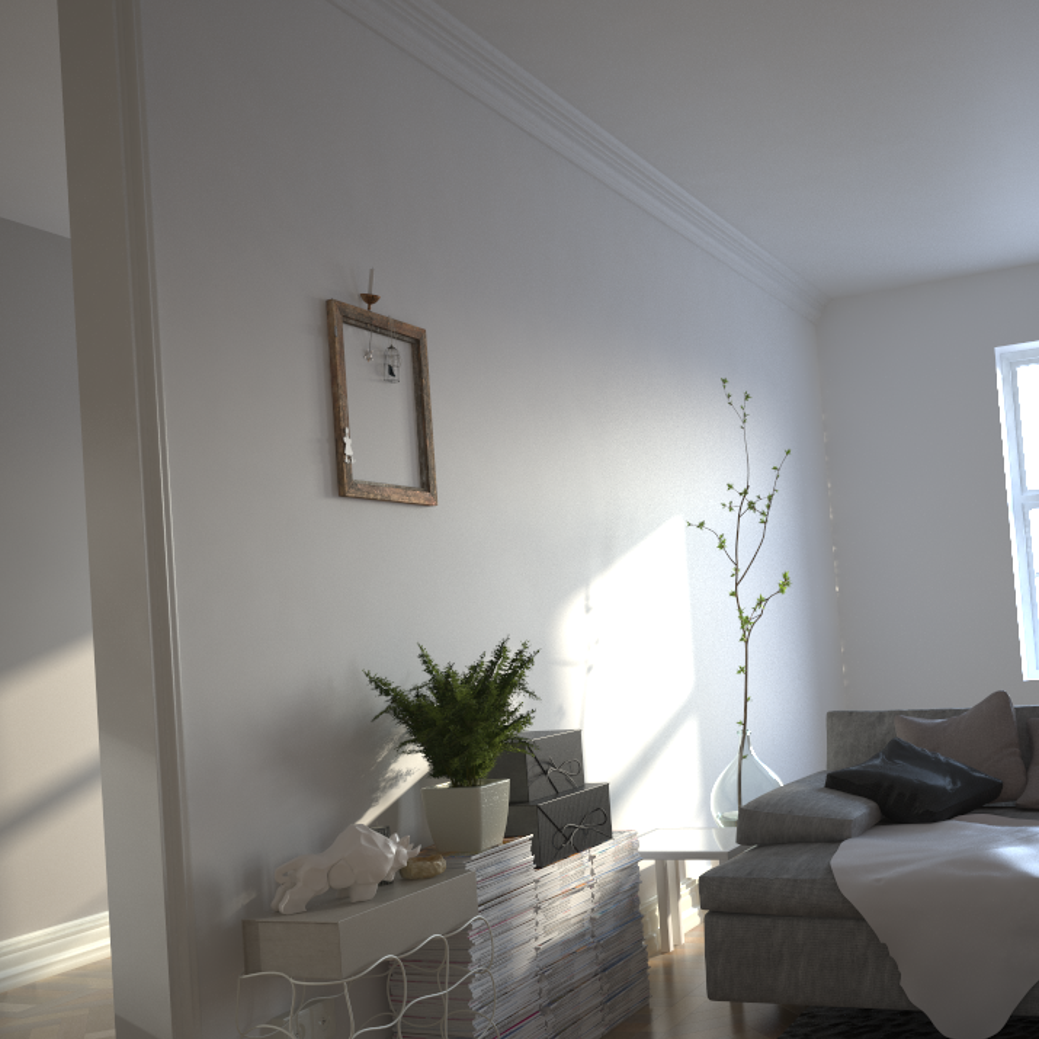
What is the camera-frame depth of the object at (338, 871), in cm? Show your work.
Edges: (279, 912), (407, 838)
True size across the view ≈ 30.2 cm
Size in pixels = sqrt((407 - 279)^2 + (912 - 838)^2) = 148 px
Focal length ≈ 1290 px
Depth = focal length * true size / size in pixels = 1290 * 30.2 / 148 = 263.2 cm
